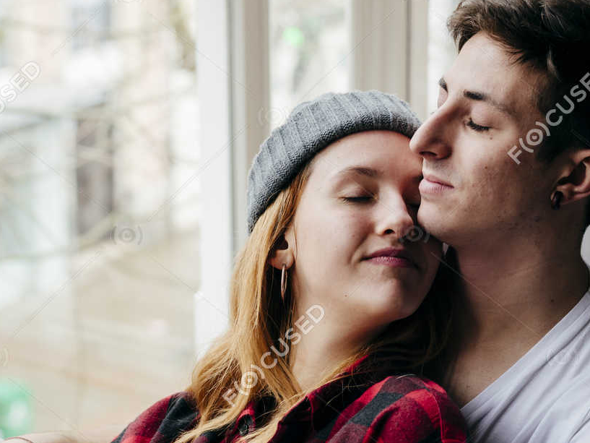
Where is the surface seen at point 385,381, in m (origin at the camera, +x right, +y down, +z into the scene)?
(0.11, 0.20, 1.40)

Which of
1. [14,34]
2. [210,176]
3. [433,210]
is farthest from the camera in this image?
[14,34]

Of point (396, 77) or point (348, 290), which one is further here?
point (396, 77)

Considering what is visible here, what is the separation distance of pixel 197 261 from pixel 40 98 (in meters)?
0.64

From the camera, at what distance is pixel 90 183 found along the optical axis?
3.33 metres

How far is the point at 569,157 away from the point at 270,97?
112cm

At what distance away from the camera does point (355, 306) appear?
1.46m

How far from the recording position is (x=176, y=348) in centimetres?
330

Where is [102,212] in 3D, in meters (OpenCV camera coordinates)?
(-0.56, -0.02, 3.36)

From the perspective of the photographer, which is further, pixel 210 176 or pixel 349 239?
pixel 210 176

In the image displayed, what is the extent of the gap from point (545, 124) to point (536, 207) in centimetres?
11

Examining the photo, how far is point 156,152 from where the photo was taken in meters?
3.14

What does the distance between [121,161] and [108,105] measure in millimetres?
189

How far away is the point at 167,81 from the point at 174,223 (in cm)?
46

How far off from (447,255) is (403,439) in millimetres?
347

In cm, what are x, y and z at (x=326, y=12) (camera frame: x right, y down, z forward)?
(7, -49, 267)

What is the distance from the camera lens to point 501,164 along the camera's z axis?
4.76ft

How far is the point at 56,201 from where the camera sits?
3372mm

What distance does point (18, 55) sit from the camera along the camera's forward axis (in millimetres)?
3196

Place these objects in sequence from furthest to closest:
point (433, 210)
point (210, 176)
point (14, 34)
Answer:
point (14, 34), point (210, 176), point (433, 210)

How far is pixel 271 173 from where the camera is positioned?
5.12ft

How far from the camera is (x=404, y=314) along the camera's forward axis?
146 centimetres

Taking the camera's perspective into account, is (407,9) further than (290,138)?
Yes
